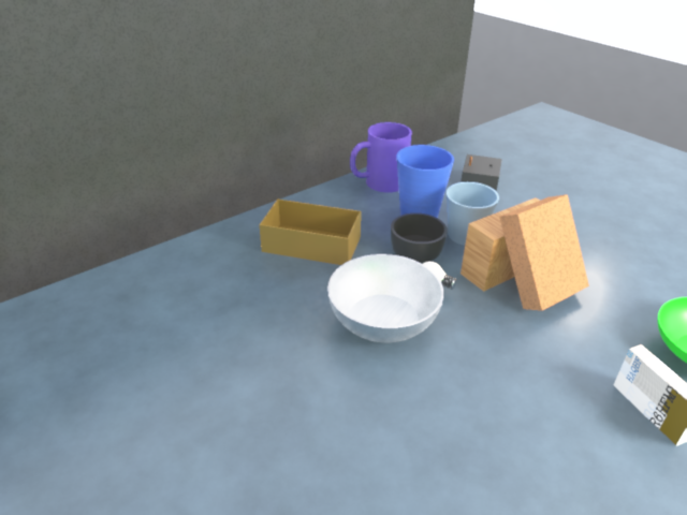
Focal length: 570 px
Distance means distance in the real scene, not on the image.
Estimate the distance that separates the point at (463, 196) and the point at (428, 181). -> 0.070 m
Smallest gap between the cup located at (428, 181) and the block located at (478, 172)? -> 0.089 m
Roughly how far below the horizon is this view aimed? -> 36 deg
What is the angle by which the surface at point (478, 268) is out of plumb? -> 0 deg
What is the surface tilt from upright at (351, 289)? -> 38 deg
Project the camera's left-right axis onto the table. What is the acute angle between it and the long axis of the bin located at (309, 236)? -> 15 deg
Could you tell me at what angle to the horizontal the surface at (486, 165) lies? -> 1 deg
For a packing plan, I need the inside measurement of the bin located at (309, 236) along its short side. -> 0.075 m
